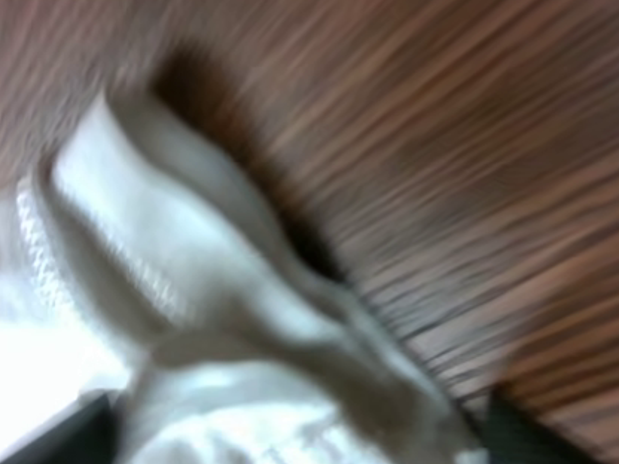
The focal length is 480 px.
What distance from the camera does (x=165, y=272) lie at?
81 millimetres

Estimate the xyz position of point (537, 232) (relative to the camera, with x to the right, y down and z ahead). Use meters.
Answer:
(0.035, 0.000, 0.073)

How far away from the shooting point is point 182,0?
73 mm

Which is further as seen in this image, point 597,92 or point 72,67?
point 72,67

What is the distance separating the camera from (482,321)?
0.084m

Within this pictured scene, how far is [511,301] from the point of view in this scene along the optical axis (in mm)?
80

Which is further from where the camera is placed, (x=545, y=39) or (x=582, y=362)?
(x=582, y=362)

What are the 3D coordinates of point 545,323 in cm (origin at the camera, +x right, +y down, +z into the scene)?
(4.0, 1.5, 8.0)

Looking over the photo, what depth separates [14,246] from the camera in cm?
8.0

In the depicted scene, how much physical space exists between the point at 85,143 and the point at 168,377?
0.040m

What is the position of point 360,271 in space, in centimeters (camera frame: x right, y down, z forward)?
(0.9, 0.7, 8.7)

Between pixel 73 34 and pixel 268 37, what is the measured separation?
0.035 metres

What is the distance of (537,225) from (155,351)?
0.065 metres

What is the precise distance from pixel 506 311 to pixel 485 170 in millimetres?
26

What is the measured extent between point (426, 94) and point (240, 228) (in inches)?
1.37

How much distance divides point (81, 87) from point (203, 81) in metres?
0.025

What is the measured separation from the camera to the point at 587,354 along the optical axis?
81 mm

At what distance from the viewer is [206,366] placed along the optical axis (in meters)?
0.081

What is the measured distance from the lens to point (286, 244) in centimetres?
8.3

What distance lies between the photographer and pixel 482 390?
91 mm

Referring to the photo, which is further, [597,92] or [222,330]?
[222,330]
